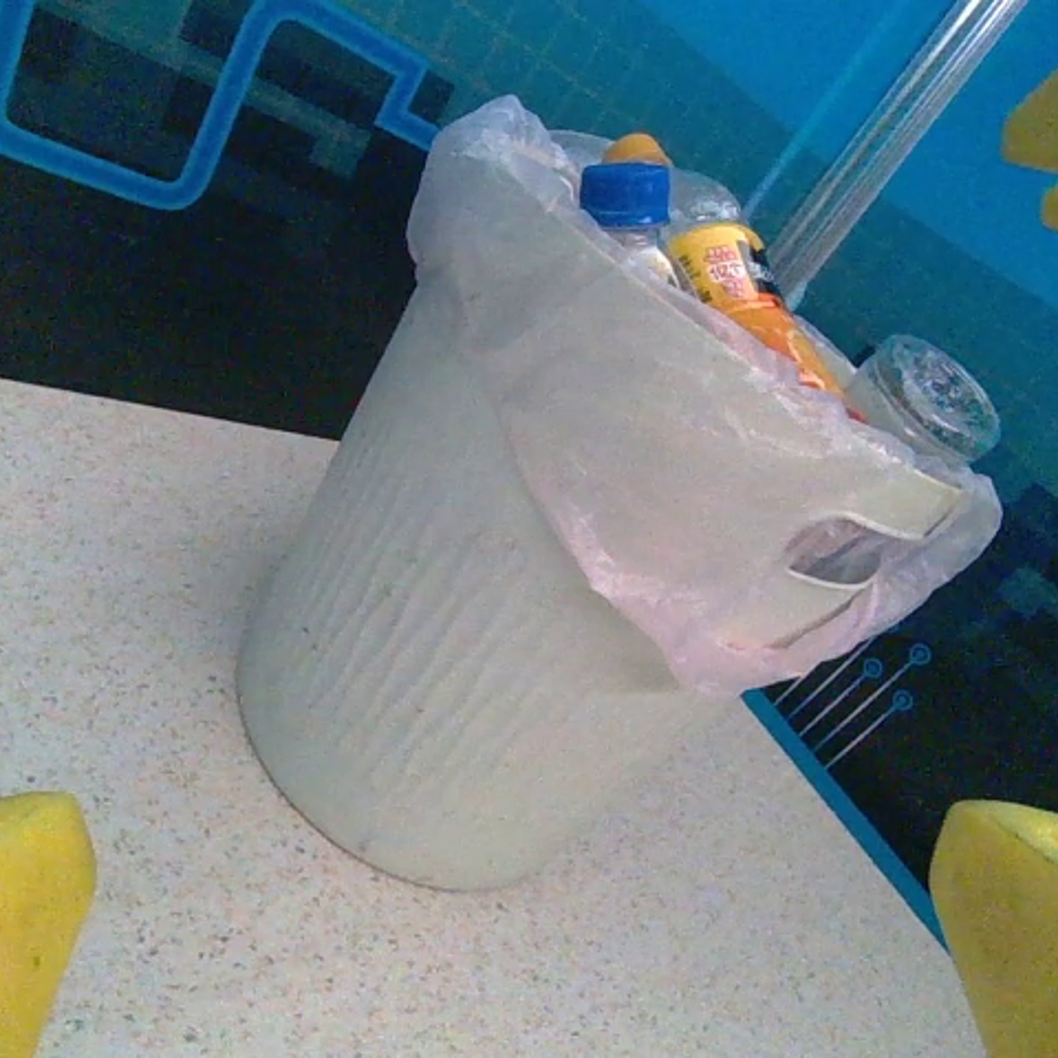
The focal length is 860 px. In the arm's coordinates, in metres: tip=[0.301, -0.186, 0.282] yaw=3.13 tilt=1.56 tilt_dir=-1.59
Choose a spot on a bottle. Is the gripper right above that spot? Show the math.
Bottle: at (627, 192)
Going straight down, the gripper lands: below the image
Gap right in the image ~ 0.010 m
Gap up in the image ~ 0.235 m
Image right, in the arm's axes = (cos(yaw), sin(yaw)) = (cos(3.13), sin(3.13)) = (-1.000, 0.012)
Image up, in the arm's axes = (-sin(yaw), cos(yaw)) = (-0.012, -1.000)
Move = gap right * image right + gap up * image up = 0.010 * (-1.000, 0.012) + 0.235 * (-0.012, -1.000) = (-0.013, -0.235) m
New position = tip + move = (0.301, -0.186) + (-0.013, -0.235) = (0.288, -0.421) m
Length of the move = sqrt((-0.013)**2 + (-0.235)**2) = 0.235 m
Lined up (within 0.02 m)? 0.235 >= 0.02, so no
